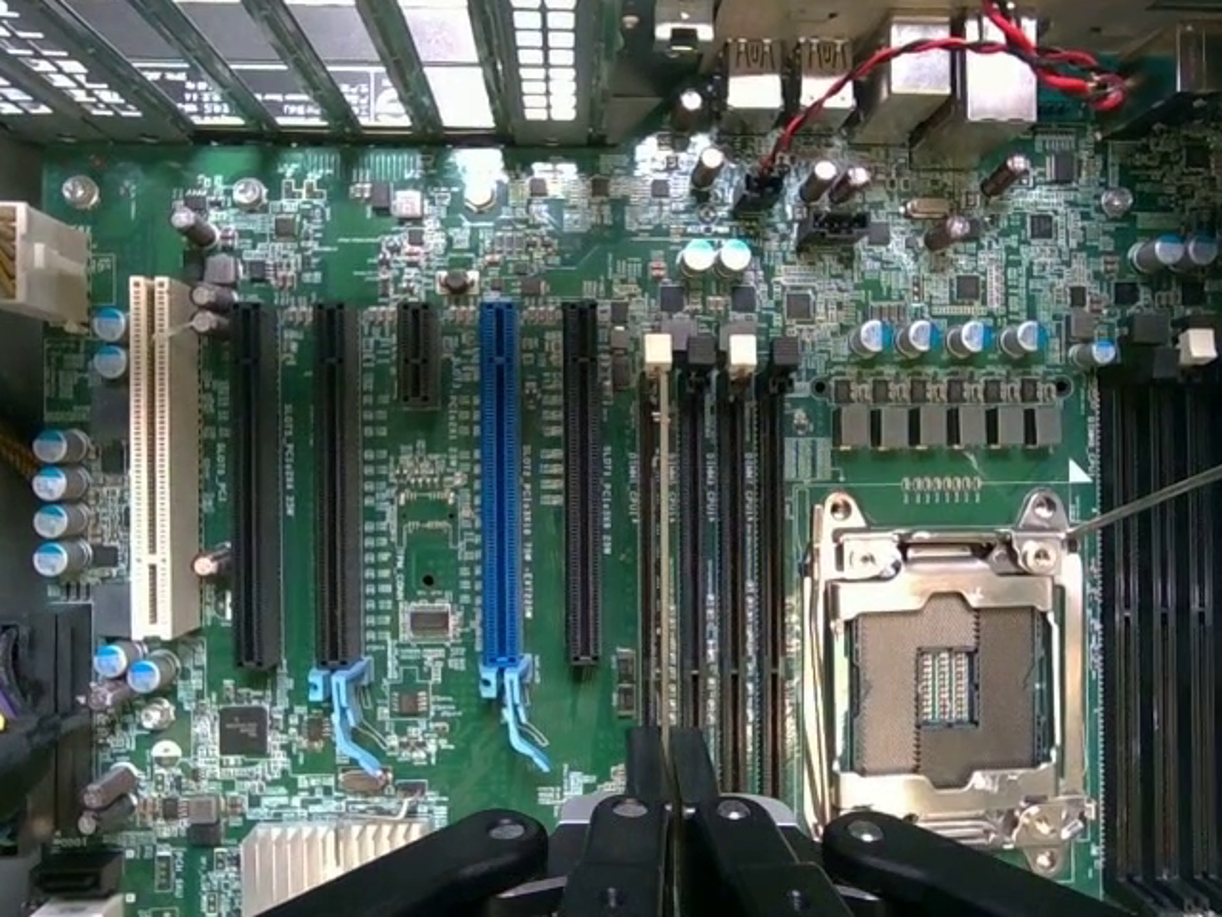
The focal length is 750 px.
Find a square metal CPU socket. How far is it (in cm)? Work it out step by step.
Position in the image: (944, 667)
Endpoints: (804, 684), (1085, 681)
Apparent size = √((1085 − 804)² + (684 − 681)²) = 281 px
True size ≈ 7.7 cm
Depth = focal length × true size ÷ apparent size = 750 × 7.7 ÷ 281 = 20.6 cm
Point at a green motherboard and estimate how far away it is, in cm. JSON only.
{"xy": [388, 230], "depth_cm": 19.4}
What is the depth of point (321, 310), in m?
0.19
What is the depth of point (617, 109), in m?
0.20
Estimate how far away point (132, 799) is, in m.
0.19
